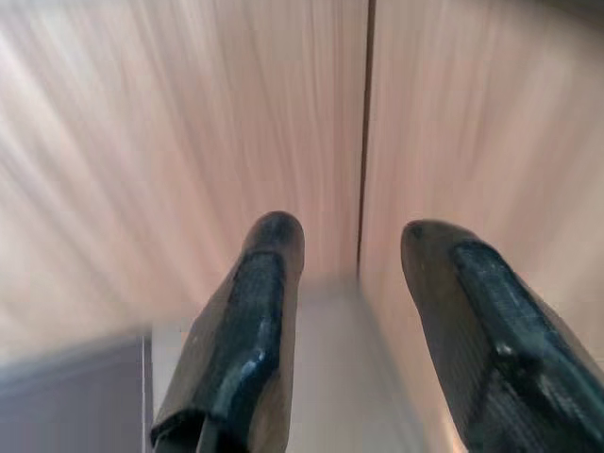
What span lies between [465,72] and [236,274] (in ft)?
1.00

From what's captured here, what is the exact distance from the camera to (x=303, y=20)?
437 millimetres

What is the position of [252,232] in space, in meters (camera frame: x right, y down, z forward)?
(-0.011, 0.004, 0.087)

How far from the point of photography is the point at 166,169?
0.54 meters

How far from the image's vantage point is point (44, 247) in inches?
23.67

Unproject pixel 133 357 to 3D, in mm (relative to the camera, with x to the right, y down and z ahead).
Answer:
(-379, 322, 862)

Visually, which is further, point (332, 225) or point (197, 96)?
point (332, 225)

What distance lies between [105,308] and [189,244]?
0.829 feet

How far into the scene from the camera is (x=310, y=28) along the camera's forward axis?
0.45 m

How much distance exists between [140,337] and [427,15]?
841 millimetres

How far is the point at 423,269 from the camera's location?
8.2 centimetres

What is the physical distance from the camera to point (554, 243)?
253mm

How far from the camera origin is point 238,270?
0.223 ft

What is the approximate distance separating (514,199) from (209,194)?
0.43 metres

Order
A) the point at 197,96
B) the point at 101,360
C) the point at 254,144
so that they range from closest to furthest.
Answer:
the point at 197,96
the point at 254,144
the point at 101,360

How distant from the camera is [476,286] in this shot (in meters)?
0.06

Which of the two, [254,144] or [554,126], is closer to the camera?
[554,126]

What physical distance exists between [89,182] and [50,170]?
0.05m

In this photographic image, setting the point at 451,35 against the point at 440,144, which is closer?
the point at 451,35

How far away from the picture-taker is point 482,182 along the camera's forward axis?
0.32 m

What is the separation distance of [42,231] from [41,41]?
0.30 meters

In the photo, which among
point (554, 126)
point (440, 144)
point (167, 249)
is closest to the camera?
point (554, 126)

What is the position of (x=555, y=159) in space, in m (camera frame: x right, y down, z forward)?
(0.159, -0.036, 0.234)
